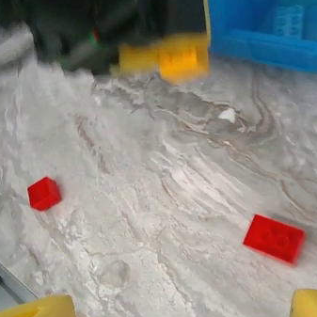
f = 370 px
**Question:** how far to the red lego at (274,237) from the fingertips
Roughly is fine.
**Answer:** About 253 millimetres from the red lego at (274,237).

